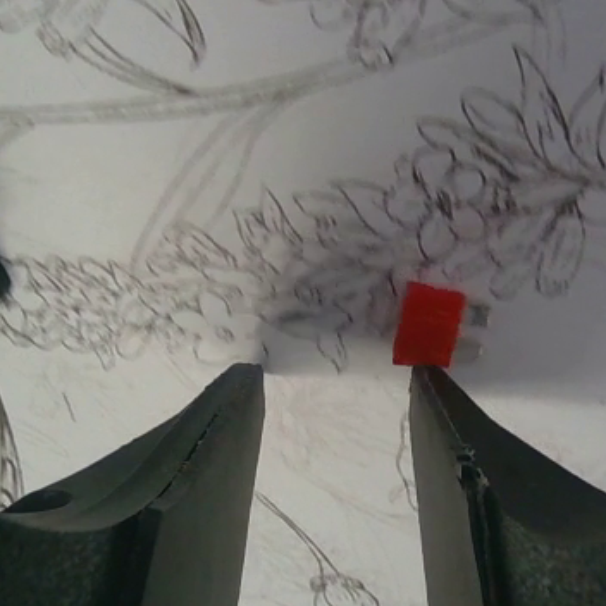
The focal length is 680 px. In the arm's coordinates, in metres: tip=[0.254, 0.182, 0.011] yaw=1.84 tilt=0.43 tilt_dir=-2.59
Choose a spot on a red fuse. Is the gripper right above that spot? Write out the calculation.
Red fuse: at (431, 317)
Where the gripper would land: (321, 367)
Offset right in the image ≈ 0.024 m
Offset up in the image ≈ 0.015 m
Image right, in the arm's axes = (cos(yaw), sin(yaw)) = (cos(1.84), sin(1.84)) = (-0.266, 0.964)
Image up, in the arm's axes = (-sin(yaw), cos(yaw)) = (-0.964, -0.266)
Move = offset right × image right + offset up × image up = 0.024 × (-0.266, 0.964) + 0.015 × (-0.964, -0.266) = (-0.021, 0.019) m
Target = tip + move = (0.254, 0.182) + (-0.021, 0.019) = (0.233, 0.201) m
Distance to move = √((-0.021)² + 0.019²) = 0.028 m
Lined up (within 0.02 m)? 0.028 ≥ 0.02, so no
